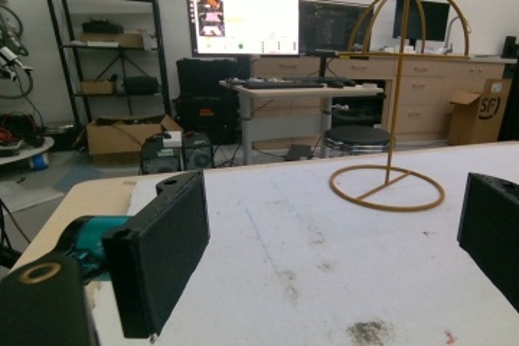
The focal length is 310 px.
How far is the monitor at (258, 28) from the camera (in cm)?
168.2
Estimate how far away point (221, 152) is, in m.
2.683
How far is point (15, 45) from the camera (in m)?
2.167
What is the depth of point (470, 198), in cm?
9.3
